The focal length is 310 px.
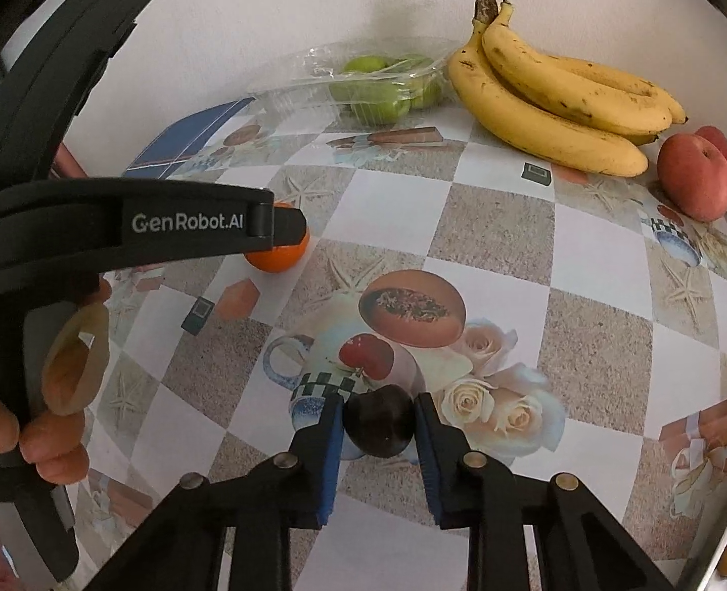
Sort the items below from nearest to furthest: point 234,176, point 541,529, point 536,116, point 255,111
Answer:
point 541,529
point 536,116
point 234,176
point 255,111

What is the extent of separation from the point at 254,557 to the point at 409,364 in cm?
10.5

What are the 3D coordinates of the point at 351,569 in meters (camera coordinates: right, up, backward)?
(-0.006, -0.115, -0.093)

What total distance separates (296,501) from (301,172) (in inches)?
8.55

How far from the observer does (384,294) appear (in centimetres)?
15.6

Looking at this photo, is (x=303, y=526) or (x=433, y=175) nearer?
(x=303, y=526)

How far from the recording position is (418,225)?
0.172m

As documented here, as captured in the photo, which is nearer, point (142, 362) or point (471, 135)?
point (142, 362)

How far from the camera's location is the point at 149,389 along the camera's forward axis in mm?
162

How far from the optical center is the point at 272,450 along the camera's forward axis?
12.9 cm

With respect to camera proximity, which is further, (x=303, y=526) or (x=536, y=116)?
(x=536, y=116)

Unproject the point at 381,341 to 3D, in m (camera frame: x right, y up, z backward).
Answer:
(0.009, -0.022, -0.144)

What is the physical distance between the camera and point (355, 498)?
111mm

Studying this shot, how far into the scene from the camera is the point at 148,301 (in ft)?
0.665

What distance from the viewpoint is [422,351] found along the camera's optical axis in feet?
0.450

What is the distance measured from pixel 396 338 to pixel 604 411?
0.349 ft

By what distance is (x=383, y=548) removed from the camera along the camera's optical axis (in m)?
0.096

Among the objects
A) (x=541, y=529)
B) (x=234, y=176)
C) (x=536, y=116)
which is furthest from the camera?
(x=234, y=176)

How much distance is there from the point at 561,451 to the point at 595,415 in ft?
0.078

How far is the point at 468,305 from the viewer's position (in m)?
0.142

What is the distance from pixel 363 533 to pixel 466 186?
0.196 metres

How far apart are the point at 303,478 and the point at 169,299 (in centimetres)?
18.5

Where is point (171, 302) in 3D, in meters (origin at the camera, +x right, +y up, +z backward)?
(-0.140, -0.002, -0.194)
